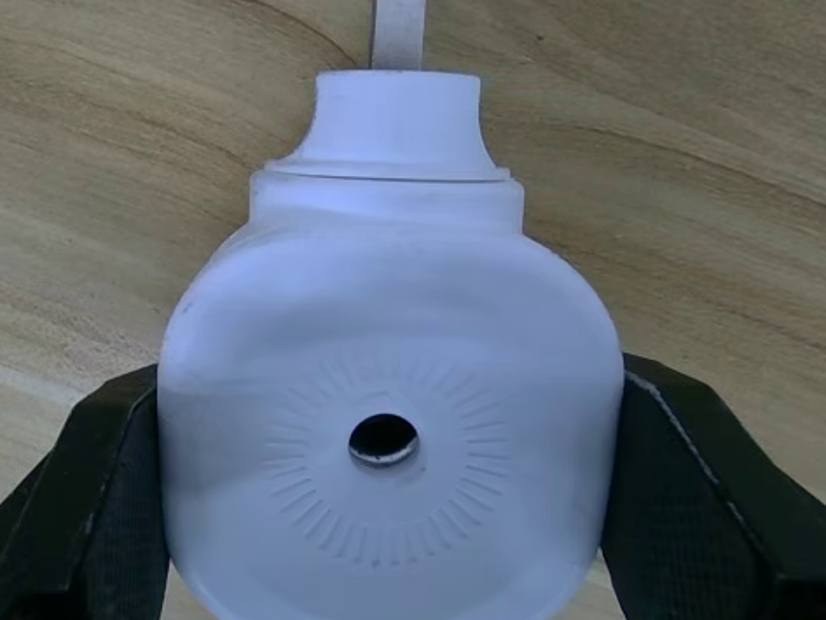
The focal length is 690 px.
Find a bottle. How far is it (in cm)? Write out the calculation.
Position in the image: (392, 374)
Opposite edges: (161, 360), (620, 360)
Size in pixels = 620 - 161 = 459 px
Physical size: about 5.5 cm
Distance = focal length * physical size / size in pixels = 690 * 5.5 / 459 = 8.3 cm
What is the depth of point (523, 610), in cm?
8.5
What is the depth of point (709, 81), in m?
0.109
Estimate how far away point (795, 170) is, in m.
0.113
